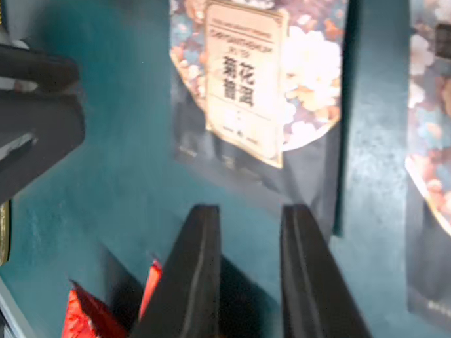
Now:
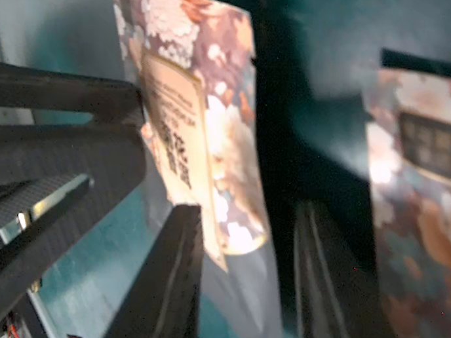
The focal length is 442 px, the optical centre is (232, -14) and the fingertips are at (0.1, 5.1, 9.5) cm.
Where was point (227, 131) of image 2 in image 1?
[305, 52]
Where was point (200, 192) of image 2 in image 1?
[264, 105]
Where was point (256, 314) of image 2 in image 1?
[307, 187]
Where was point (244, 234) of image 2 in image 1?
[308, 128]
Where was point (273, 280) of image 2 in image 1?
[332, 158]
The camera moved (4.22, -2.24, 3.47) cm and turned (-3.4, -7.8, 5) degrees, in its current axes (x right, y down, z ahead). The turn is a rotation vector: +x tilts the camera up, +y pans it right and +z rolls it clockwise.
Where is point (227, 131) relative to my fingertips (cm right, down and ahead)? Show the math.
Same point in image 1: (305, 52)
Lens distortion: small
Corrected for the turn = (305, 52) rotated by (3.4, 7.8, -5) degrees = (372, 18)
Disparity in x = 372 − 227 = 145 px
Pixels from centre = 372 − 232 = 140 px
Depth = (focal length × move right − pixels from centre × move ahead) ÷ disparity = (442 × 4.22 − 140 × 3.47) ÷ 145 = (1865.24 − 485.8) ÷ 145 = 1379.44 ÷ 145 = 9.5 cm
Right of the camera ≈ -0.1 cm
Down from the camera ≈ 2.9 cm
From the fingertips = (right, down, depth) − fingertips = (-0.1, 2.9, 9.5) − (0.1, 5.1, 9.5) = (-0.2, -2.2, 0.0) cm
Would the fingertips close on that exact spot? no
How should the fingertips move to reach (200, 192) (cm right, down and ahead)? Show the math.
Same point in image 1: (264, 105)
Lens distortion: small
Corrected for the turn = (264, 105) rotated by (3.4, 7.8, -5) degrees = (334, 74)
Disparity in x = 334 − 200 = 134 px
Pixels from centre = 334 − 232 = 102 px
Depth = (focal length × move right − pixels from centre × move ahead) ÷ disparity = (442 × 4.22 − 102 × 3.47) ÷ 134 = (1865.24 − 353.94) ÷ 134 = 1511.3 ÷ 134 = 11.3 cm
Right of the camera ≈ -0.8 cm
Down from the camera ≈ 4.9 cm
From the fingertips = (right, down, depth) − fingertips = (-0.8, 4.9, 11.3) − (0.1, 5.1, 9.5) = (-0.9, -0.2, 1.8) cm
Would the fingertips close on that exact spot? no
